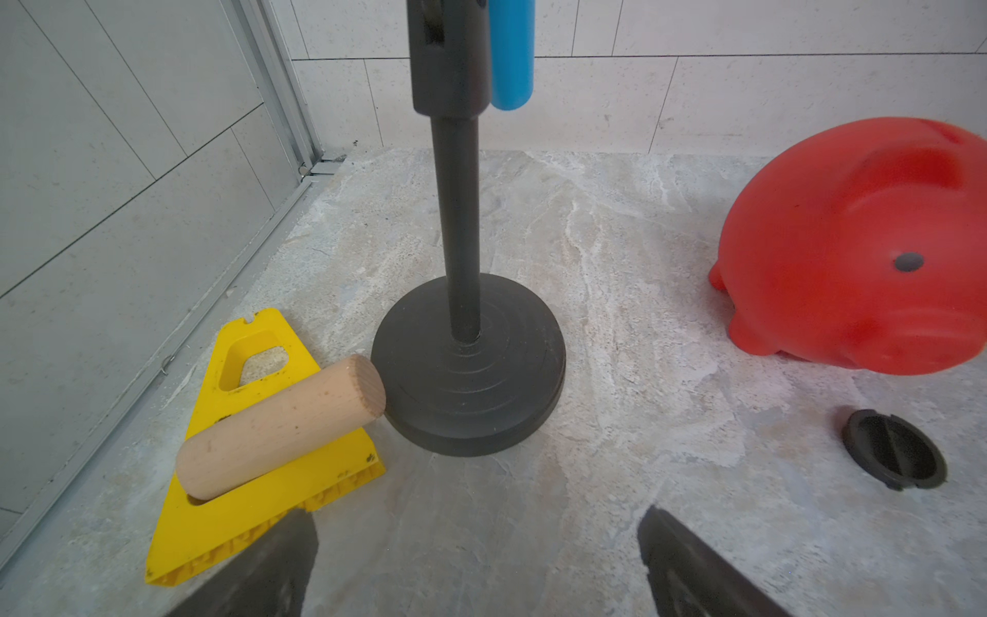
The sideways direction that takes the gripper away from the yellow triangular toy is right.
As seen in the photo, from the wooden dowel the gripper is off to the right.
